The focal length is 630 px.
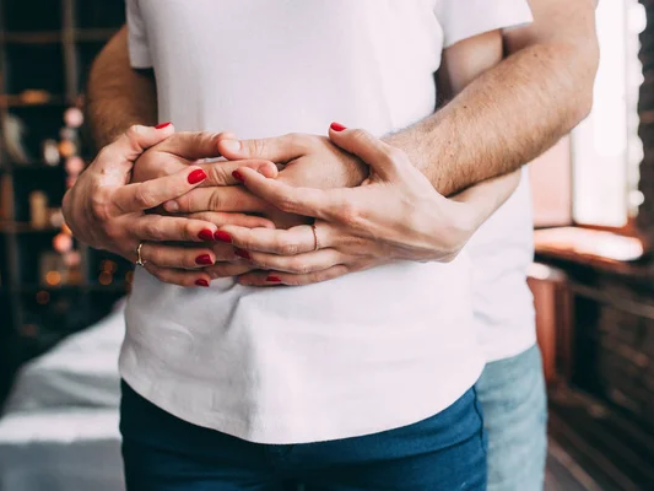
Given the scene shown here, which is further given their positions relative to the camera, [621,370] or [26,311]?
[26,311]

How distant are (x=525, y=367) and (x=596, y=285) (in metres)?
2.83

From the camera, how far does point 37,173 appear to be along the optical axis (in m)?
4.56

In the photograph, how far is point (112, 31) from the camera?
4468 mm

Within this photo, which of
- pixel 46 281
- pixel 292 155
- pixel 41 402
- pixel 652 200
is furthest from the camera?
pixel 46 281

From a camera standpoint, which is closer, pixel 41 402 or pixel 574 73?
pixel 574 73

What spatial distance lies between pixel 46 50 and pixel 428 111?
4565 millimetres

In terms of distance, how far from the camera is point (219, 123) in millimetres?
674

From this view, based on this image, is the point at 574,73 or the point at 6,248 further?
the point at 6,248

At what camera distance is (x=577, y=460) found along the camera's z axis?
2.89m

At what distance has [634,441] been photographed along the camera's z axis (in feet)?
9.93

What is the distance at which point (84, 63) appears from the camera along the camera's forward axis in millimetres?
4559

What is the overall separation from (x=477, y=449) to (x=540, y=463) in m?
0.40

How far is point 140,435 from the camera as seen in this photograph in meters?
0.72

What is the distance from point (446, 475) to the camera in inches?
26.1

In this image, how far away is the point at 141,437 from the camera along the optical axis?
716 millimetres

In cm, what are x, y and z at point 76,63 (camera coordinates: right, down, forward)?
(-173, -126, 443)

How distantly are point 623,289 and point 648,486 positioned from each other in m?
1.02

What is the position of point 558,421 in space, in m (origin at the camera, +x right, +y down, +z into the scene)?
(1.25, 0.95, 3.40)

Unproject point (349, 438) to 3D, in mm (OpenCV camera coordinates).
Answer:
(22, 194, 635)

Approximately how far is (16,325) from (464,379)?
4.46 m

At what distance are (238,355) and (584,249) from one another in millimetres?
3194

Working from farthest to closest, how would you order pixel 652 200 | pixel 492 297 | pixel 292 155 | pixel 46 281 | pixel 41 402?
pixel 46 281 → pixel 652 200 → pixel 41 402 → pixel 492 297 → pixel 292 155
